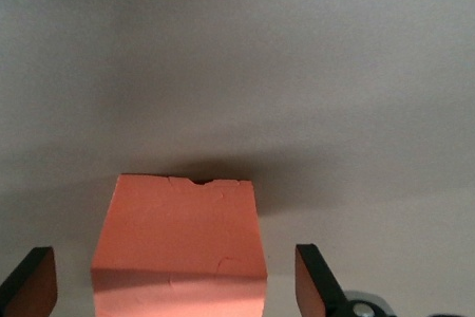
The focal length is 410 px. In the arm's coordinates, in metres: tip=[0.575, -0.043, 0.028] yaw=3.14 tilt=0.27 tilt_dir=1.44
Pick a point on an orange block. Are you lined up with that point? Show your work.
Orange block: pixel (179, 268)
Where the gripper would land: (176, 254)
Error right in the picture: about 0.004 m
Error up in the picture: about 0.015 m, ignoring height (the point only appears below the landing spot because of the viewpoint)
Picture right, in the arm's axes = (cos(yaw), sin(yaw)) = (cos(3.14), sin(3.14)) = (-1.000, 0.002)
Picture up, in the arm's axes = (-sin(yaw), cos(yaw)) = (-0.002, -1.000)
Move = error right * picture right + error up * picture up = 0.004 * (-1.000, 0.002) + 0.015 * (-0.002, -1.000) = (-0.004, -0.015) m
New position = tip + move = (0.575, -0.043) + (-0.004, -0.015) = (0.571, -0.058) m
Length of the move = sqrt((-0.004)^2 + (-0.015)^2) = 0.016 m
Lined up (within 0.02 m)? 0.016 < 0.02, so yes
